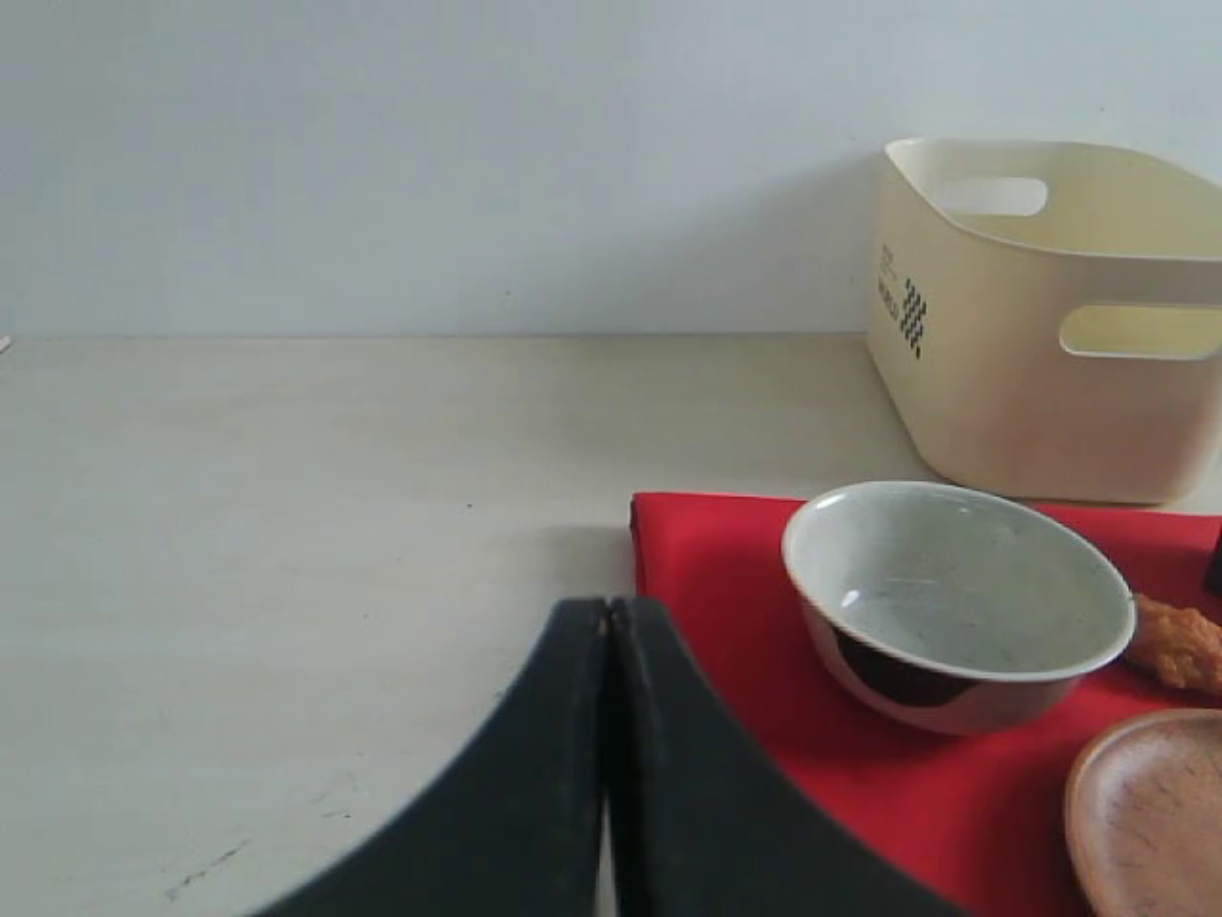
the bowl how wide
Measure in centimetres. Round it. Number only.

11

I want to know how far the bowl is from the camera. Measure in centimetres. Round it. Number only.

39

